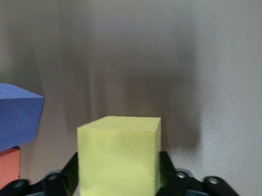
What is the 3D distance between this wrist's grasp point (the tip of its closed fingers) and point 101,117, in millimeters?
46

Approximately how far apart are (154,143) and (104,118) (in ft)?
0.229

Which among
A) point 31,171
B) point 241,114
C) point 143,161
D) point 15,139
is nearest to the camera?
point 143,161

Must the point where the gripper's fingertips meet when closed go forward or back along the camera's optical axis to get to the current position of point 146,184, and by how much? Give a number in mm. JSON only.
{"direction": "back", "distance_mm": 60}

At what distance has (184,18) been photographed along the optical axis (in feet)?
0.488

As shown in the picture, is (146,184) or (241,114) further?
(241,114)

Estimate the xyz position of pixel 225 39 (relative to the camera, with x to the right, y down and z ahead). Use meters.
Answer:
(0.085, -0.053, 0.142)

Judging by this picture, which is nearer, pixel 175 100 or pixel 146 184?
pixel 146 184

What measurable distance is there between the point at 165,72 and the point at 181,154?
0.082 metres

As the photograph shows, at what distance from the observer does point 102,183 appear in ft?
0.359

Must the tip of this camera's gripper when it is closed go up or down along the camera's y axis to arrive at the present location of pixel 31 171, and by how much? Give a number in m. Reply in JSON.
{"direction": "down", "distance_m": 0.033}

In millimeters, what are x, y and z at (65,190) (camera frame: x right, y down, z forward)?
(-38, 52, 89)

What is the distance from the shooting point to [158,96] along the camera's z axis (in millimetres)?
158

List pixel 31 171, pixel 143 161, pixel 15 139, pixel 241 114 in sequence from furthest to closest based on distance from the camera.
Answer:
pixel 31 171 → pixel 15 139 → pixel 241 114 → pixel 143 161

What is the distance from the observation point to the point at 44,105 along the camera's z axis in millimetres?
190

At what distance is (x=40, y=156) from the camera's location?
0.196m

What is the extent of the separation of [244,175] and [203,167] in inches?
1.38

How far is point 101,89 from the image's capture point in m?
0.172

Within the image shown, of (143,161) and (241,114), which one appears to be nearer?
(143,161)

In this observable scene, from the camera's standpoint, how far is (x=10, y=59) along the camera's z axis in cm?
19.9

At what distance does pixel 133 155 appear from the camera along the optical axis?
10.5cm

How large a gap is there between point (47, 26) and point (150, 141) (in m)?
0.178

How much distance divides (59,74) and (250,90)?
0.639 feet

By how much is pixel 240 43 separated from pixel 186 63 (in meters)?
0.048

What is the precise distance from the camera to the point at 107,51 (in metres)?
0.168

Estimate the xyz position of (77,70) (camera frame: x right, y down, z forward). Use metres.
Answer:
(-0.061, -0.032, 0.177)

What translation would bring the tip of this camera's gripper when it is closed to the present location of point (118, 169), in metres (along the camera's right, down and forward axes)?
(0.002, -0.011, -0.057)
